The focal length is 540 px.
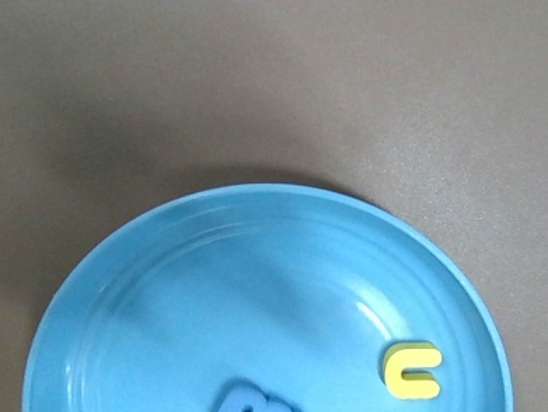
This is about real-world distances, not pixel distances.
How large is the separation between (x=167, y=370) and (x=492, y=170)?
0.532 ft

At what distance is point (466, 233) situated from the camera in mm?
224

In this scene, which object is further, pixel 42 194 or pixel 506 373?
pixel 42 194

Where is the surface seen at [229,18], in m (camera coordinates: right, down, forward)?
(-0.017, -0.073, 0.223)

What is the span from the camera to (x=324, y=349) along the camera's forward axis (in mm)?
230

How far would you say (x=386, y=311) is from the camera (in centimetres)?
22.5

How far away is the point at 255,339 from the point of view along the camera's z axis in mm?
231

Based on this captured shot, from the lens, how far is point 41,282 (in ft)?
0.786

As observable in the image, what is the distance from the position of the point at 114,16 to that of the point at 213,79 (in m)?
0.045

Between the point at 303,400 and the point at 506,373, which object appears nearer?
the point at 506,373

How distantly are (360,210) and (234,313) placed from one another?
72 mm

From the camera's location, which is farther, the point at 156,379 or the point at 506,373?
the point at 156,379

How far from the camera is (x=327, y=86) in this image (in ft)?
0.730

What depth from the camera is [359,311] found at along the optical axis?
8.93 inches

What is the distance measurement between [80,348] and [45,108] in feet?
0.322

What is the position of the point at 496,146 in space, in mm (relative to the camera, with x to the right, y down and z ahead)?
(93, -25, 220)

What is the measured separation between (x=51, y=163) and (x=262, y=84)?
9.2cm

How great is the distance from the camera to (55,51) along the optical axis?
22.9cm

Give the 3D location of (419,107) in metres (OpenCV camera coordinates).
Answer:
(0.060, -0.040, 0.220)

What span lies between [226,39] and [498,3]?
0.360 feet

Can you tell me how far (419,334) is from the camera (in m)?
0.224
